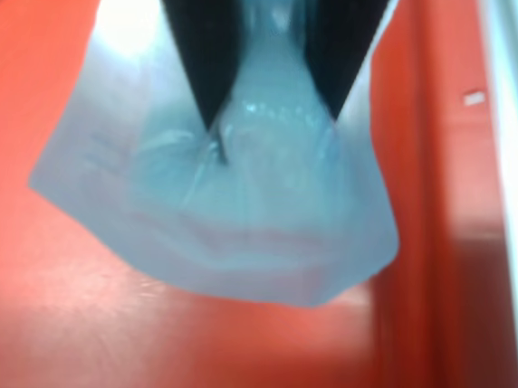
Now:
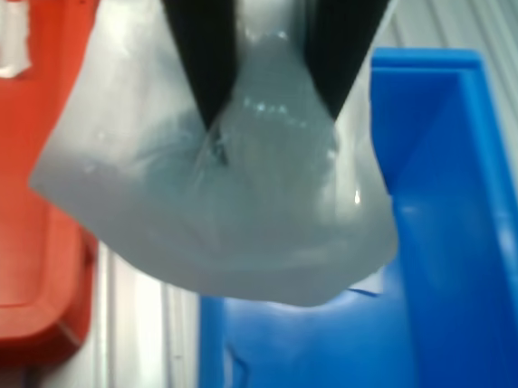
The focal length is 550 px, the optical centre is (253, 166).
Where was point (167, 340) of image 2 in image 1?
out of view
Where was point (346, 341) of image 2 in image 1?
out of view
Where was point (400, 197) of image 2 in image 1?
out of view
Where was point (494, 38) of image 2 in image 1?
out of view
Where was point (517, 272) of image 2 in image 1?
out of view
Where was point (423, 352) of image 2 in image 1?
out of view
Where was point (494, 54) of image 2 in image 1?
out of view
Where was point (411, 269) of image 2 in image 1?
out of view
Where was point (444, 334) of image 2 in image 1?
out of view
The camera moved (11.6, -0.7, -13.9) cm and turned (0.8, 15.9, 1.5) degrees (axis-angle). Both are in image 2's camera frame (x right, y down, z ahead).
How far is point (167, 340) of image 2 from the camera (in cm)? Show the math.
Same point in image 1: out of view, so can't triangulate
Depth ≈ 33.6 cm
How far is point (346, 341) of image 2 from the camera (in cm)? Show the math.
Same point in image 1: out of view, so can't triangulate
Depth ≈ 34.7 cm
